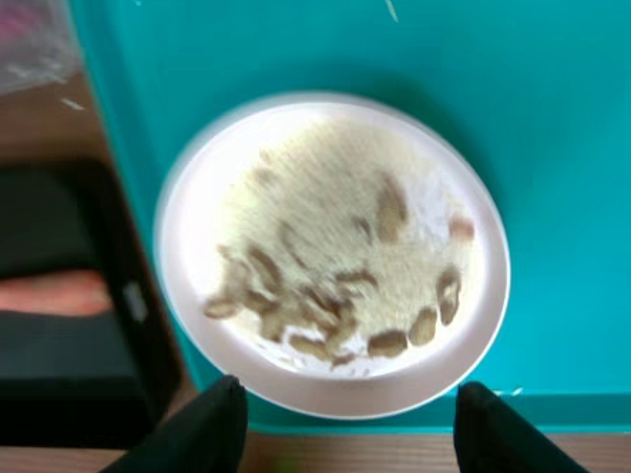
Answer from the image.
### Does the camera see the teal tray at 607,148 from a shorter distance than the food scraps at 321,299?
yes

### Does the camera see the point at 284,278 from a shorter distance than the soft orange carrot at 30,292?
yes

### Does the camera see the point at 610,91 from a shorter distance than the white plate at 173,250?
yes

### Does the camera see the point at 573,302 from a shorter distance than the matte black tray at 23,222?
yes

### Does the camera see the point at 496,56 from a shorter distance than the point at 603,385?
yes

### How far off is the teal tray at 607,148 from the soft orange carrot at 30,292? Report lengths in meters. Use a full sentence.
In the real scene, the soft orange carrot at 30,292 and the teal tray at 607,148 are separated by 0.34 m, point to point.

